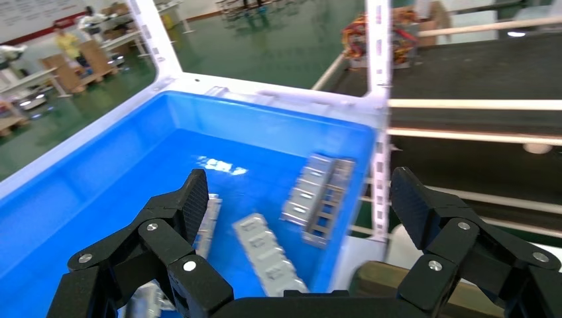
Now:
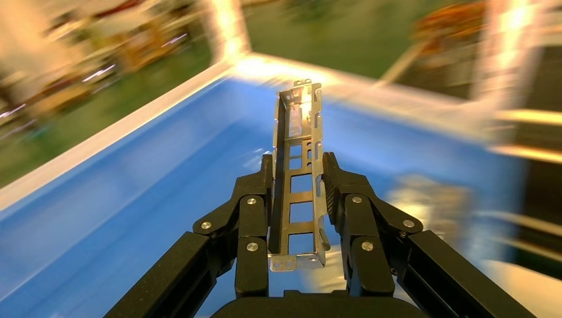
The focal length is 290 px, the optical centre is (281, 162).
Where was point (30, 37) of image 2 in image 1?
out of view
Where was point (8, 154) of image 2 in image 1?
out of view
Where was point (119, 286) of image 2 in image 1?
hidden
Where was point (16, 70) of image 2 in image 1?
out of view
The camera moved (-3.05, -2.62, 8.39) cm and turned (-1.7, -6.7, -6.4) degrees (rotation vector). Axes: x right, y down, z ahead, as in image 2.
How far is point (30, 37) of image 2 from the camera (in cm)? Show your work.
Same point in image 1: out of view, so can't triangulate
Estimated depth ≈ 221.5 cm
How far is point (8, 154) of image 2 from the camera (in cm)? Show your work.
Same point in image 1: out of view, so can't triangulate
Estimated depth ≈ 197.4 cm
